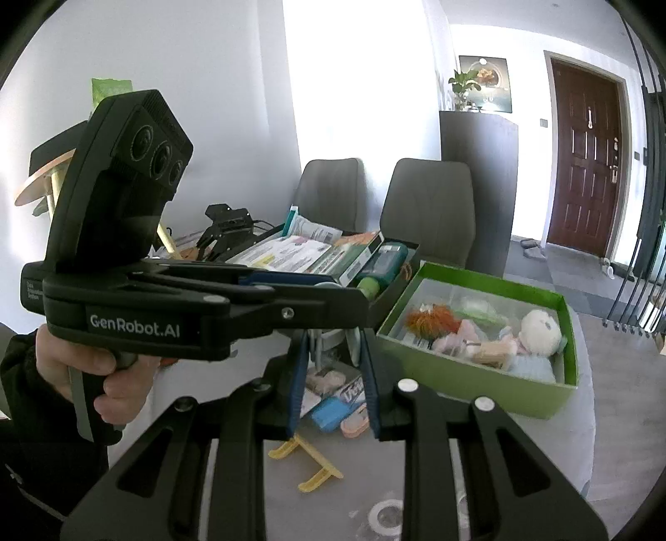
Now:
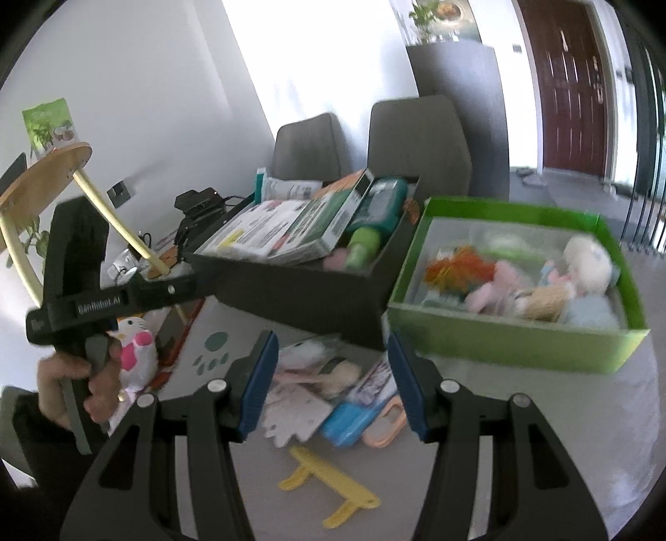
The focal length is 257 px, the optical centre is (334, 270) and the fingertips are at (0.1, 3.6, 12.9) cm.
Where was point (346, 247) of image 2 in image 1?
[354, 288]
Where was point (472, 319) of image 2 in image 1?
[433, 354]
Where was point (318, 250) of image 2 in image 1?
[334, 286]
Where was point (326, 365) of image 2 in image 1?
[321, 370]
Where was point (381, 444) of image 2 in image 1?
[352, 433]
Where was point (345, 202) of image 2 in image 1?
[359, 255]
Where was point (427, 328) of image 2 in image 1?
[401, 359]
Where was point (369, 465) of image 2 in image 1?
[342, 448]
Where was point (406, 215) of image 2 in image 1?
[401, 273]
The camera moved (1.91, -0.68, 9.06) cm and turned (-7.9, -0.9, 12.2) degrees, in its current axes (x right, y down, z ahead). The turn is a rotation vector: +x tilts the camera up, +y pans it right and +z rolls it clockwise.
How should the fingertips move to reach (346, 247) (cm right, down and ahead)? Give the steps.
In image 1: (354, 288)
Lens distortion: small
With the camera's turn undone = (354, 288) rotated by (7.9, 0.9, -12.2) degrees = (358, 248)
Disparity in x = 358 − 346 = 12 px
Pixels from centre = 358 − 334 = 24 px
Depth = (focal length × move right − pixels from centre × move ahead) ÷ disparity = (257 × 1.91 − 24 × 9.06) ÷ 12 = (490.87 − 217.44) ÷ 12 = 273.43 ÷ 12 = 22.8 cm
Right of the camera = (x − centre x) × depth ÷ focal length = (346 − 334) × 22.8 ÷ 257 = 1.1 cm
Down from the camera = (y − centre y) × depth ÷ focal length = (247 − 270) × 22.8 ÷ 257 = -2.0 cm
Offset = (right, down, depth) − fingertips = (1.1, -2.0, 22.8) − (0.1, 3.6, 12.9) = (1.0, -5.6, 9.9) cm
Between the fingers? no
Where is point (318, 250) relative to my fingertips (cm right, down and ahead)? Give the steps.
In image 1: (334, 286)
Lens distortion: small
With the camera's turn undone = (334, 286) rotated by (7.9, 0.9, -12.2) degrees = (338, 250)
Disparity in x = 338 − 318 = 20 px
Pixels from centre = 338 − 334 = 4 px
Depth = (focal length × move right − pixels from centre × move ahead) ÷ disparity = (257 × 1.91 − 4 × 9.06) ÷ 20 = (490.87 − 36.24) ÷ 20 = 454.63 ÷ 20 = 22.7 cm
Right of the camera = (x − centre x) × depth ÷ focal length = (318 − 334) × 22.7 ÷ 257 = -1.4 cm
Down from the camera = (y − centre y) × depth ÷ focal length = (250 − 270) × 22.7 ÷ 257 = -1.8 cm
Offset = (right, down, depth) − fingertips = (-1.4, -1.8, 22.7) − (0.1, 3.6, 12.9) = (-1.5, -5.4, 9.8) cm
Between the fingers? no
